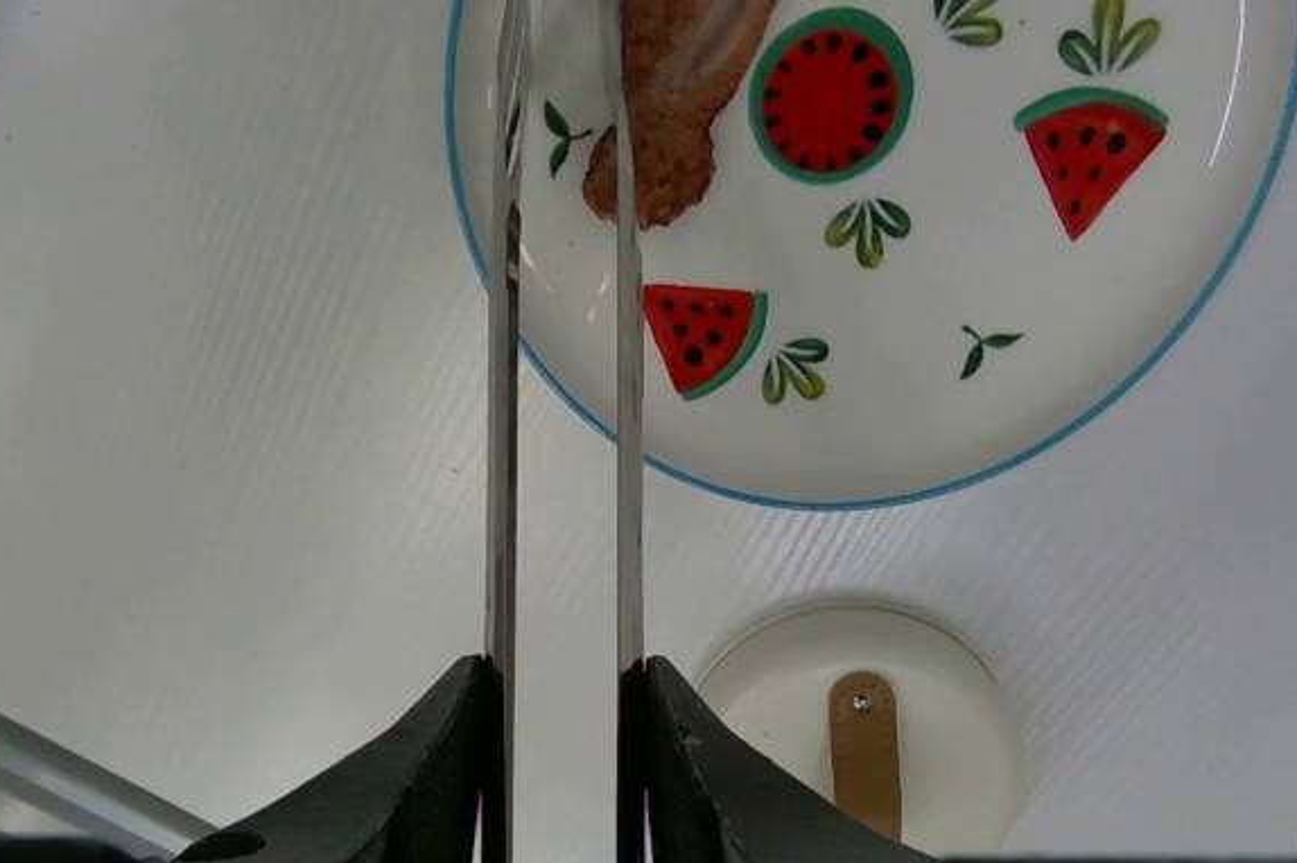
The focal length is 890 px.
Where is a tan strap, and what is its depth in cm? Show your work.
Position in the image: (862, 699)
Endpoints: (833, 757), (899, 754)
Apparent size = sqrt((899 - 833)**2 + (757 - 754)**2) = 66 px
Physical size ~ 1.9 cm
Distance = focal length * physical size / apparent size = 890 * 1.9 / 66 = 25.6 cm
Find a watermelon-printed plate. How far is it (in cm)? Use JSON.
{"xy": [947, 215], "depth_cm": 23.4}
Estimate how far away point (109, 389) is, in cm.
28.2
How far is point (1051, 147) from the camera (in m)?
0.226
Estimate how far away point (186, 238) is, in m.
0.263
